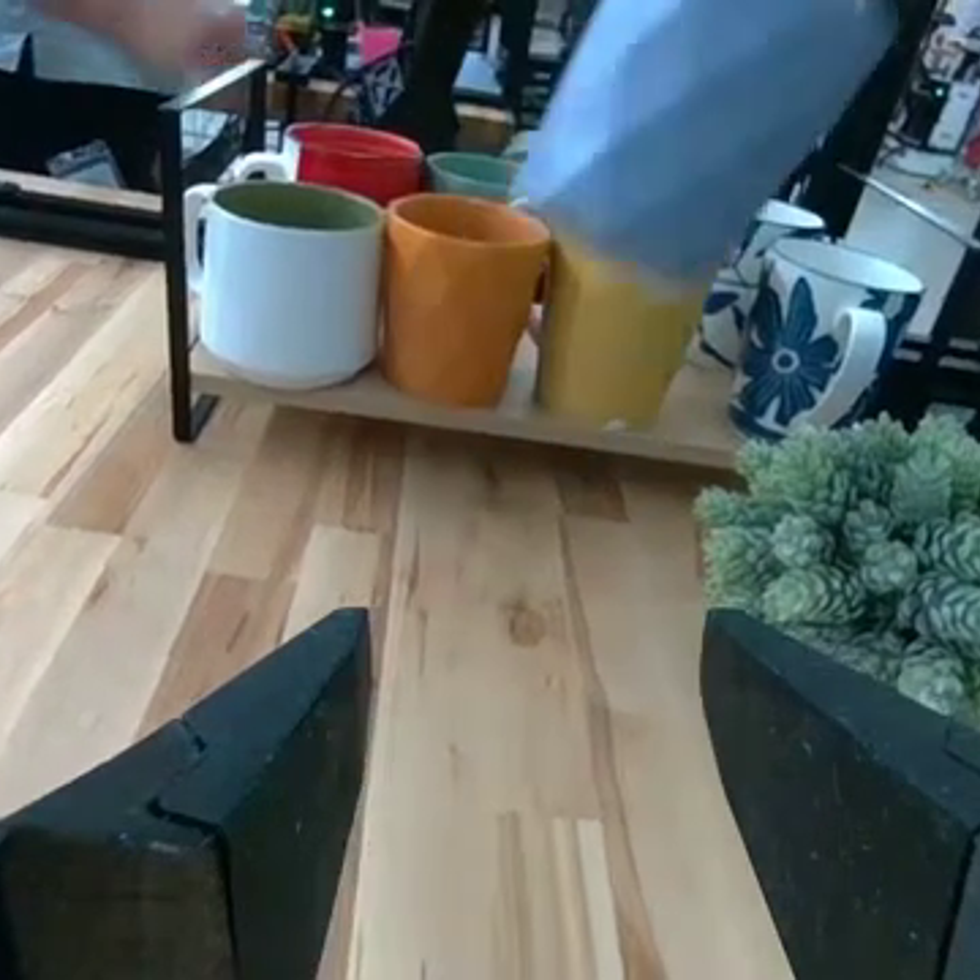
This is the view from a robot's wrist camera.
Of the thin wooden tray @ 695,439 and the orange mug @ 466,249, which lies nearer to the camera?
the orange mug
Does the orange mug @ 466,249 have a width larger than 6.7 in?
nope
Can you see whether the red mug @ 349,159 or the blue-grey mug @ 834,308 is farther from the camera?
the red mug
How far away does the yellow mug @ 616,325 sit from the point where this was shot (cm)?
around 47.1 cm
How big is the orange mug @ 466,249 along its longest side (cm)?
around 12.0 cm
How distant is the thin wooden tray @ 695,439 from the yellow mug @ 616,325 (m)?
around 0.092 m
